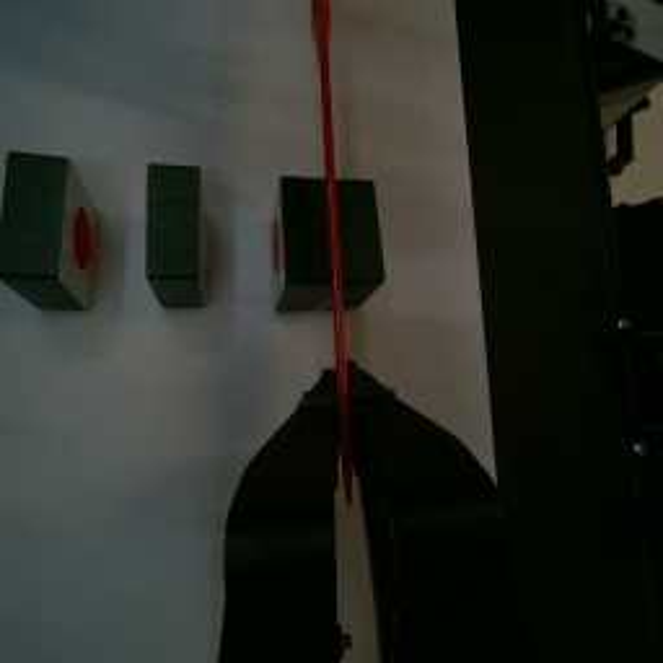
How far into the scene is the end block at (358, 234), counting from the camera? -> Somewhere near 15.8 centimetres.
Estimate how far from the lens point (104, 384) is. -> Roughly 16.7 centimetres.
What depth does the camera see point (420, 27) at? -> 22.6 centimetres.
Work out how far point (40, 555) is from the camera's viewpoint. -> Roughly 15.4 centimetres.
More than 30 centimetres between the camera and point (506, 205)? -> no
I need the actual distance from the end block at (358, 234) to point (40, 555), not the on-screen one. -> 15.6 centimetres
